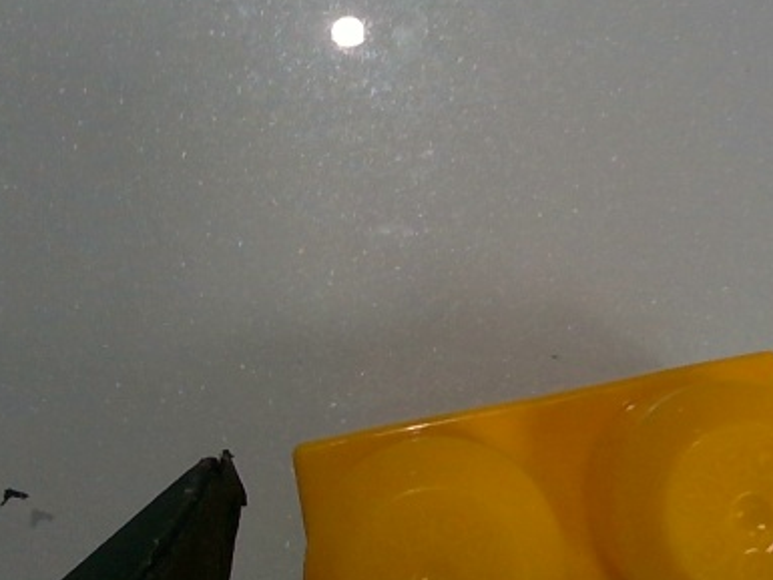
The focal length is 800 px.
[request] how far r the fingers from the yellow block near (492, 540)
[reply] Approximately 1 inch
